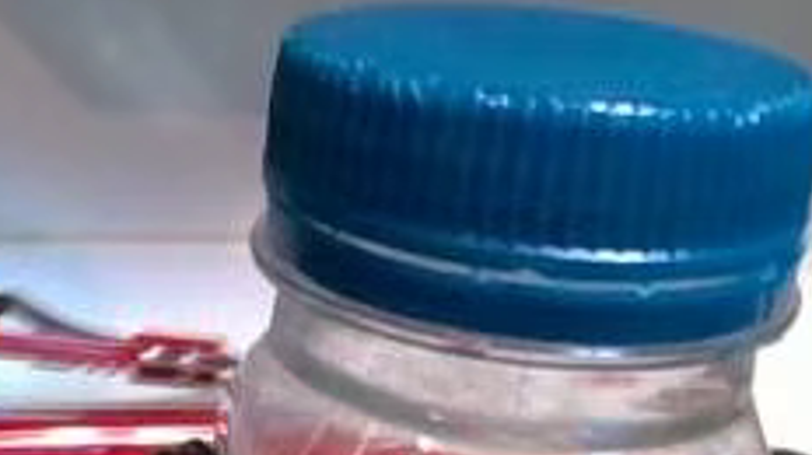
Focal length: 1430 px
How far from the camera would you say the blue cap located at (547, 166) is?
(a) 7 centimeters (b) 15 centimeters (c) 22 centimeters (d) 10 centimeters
a
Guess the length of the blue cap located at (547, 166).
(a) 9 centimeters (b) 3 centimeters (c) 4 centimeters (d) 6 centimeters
b
